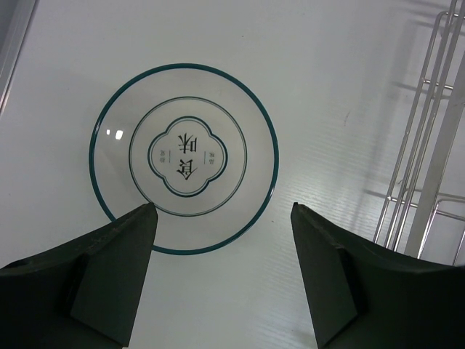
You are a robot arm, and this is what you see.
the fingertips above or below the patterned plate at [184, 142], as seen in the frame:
Below
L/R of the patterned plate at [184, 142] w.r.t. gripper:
Left
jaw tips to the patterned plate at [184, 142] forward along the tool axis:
5 inches
